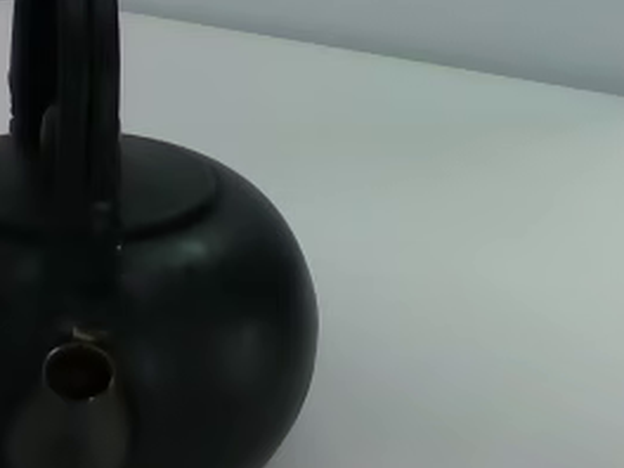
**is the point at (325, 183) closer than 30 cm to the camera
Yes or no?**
No

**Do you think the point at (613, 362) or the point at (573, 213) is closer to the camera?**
The point at (613, 362)

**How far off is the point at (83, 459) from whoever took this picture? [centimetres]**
32.8 cm

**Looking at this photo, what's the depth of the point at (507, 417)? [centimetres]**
45.9 cm

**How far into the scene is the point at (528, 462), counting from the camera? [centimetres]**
43.7 cm

